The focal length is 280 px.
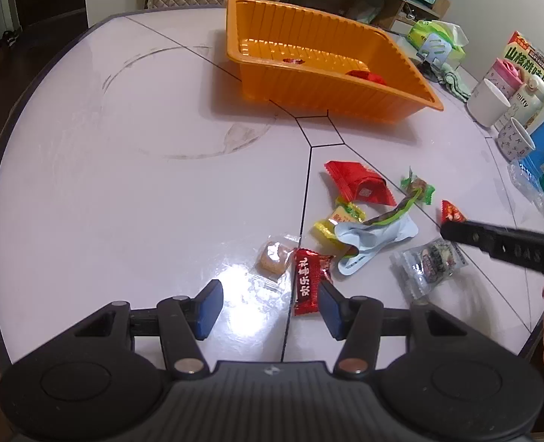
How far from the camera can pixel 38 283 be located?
0.16m

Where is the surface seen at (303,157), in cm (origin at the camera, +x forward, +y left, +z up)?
(27.7, -3.1, 6.4)

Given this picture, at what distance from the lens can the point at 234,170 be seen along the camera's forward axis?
0.25m

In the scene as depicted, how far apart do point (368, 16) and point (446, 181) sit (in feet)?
3.87

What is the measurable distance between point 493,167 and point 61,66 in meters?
0.74

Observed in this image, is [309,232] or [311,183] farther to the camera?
[311,183]

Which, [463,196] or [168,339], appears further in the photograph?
[463,196]

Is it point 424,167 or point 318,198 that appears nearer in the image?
point 318,198

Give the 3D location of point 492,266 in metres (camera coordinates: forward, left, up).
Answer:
(0.281, -0.290, -0.061)

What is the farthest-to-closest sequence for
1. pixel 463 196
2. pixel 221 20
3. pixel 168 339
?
pixel 221 20, pixel 463 196, pixel 168 339

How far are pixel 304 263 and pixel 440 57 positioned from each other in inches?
21.76

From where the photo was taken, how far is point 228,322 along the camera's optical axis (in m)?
0.19

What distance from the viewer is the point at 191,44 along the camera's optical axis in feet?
1.10

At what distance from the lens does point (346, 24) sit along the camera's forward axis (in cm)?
36.2

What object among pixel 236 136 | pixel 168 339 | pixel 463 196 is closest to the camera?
pixel 168 339

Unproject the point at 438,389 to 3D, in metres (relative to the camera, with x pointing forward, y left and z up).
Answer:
(0.045, -0.037, -0.037)

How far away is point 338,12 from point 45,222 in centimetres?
156.2

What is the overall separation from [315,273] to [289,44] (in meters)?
0.37

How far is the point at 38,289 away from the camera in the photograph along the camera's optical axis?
159mm

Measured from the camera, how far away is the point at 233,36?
0.24 meters

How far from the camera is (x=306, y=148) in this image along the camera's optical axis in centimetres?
28.4

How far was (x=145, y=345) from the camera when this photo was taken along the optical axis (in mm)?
168

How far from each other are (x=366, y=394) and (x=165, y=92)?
324 millimetres
